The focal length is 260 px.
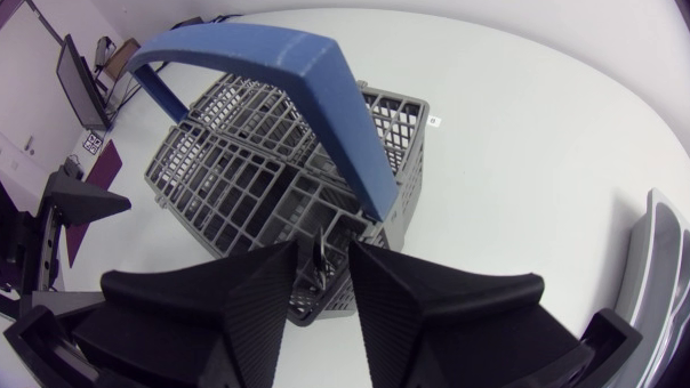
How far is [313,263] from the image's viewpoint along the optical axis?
115mm

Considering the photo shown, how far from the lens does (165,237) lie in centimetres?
31.5

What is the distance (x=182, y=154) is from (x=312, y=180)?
131 millimetres

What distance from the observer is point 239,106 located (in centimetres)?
19.7

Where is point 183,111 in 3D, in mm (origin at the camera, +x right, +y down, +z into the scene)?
(-158, -80, 210)

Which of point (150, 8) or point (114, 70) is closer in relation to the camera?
point (150, 8)

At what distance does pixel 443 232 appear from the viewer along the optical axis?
0.231 meters

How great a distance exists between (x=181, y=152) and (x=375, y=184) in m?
0.181

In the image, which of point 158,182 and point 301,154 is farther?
point 158,182

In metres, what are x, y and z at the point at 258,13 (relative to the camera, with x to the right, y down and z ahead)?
(-0.249, -0.536, 0.603)

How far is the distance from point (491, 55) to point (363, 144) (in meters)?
0.371

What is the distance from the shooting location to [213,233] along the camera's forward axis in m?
0.152

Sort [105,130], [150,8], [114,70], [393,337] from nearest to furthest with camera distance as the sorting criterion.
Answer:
1. [393,337]
2. [105,130]
3. [150,8]
4. [114,70]

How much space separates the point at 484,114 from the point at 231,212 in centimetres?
29.0

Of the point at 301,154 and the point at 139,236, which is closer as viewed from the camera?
the point at 301,154

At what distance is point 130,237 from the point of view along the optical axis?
0.338 metres

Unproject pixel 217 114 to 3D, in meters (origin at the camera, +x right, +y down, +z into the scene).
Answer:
(-0.111, -0.069, 0.201)

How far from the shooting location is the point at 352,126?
75 mm

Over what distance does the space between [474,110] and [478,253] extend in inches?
6.80

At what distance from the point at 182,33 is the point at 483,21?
49.8 centimetres

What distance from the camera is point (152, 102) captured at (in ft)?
1.791

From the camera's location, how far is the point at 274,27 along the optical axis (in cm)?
6.2

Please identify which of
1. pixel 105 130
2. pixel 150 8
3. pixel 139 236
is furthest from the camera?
pixel 150 8
